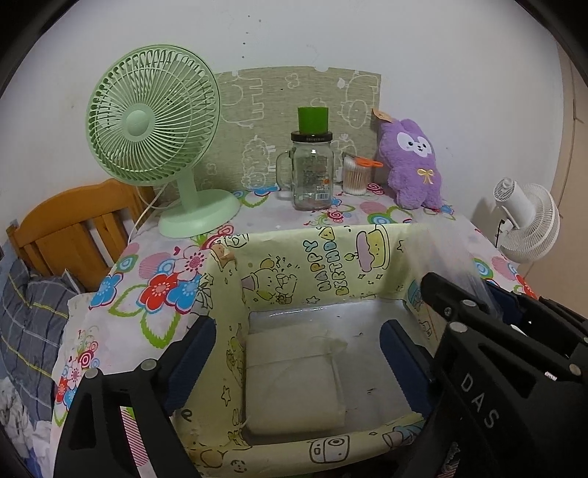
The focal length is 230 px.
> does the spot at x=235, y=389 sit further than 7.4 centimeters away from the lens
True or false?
True
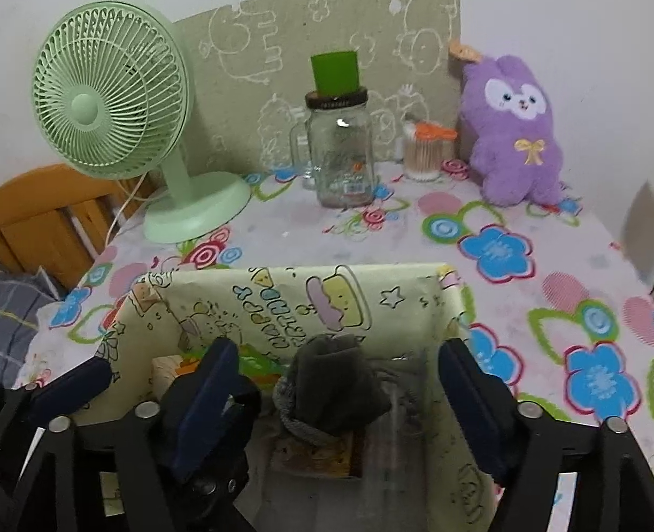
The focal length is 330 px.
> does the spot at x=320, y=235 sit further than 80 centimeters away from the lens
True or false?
False
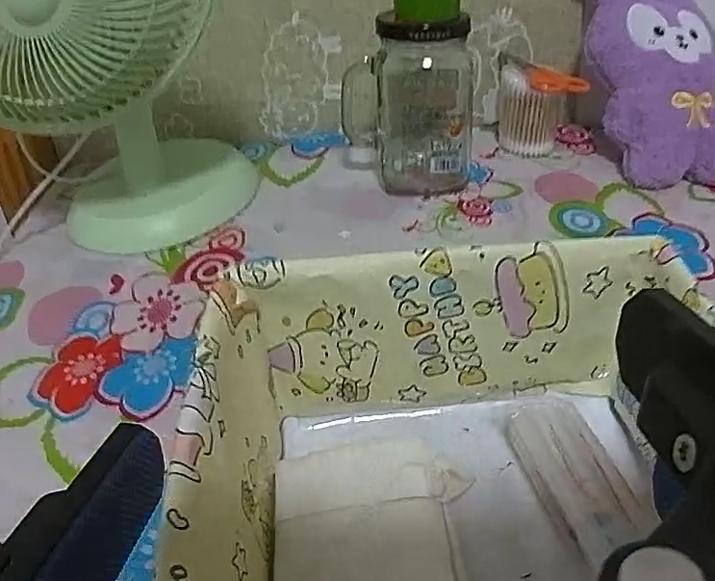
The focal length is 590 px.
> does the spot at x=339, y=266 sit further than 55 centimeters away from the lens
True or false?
False
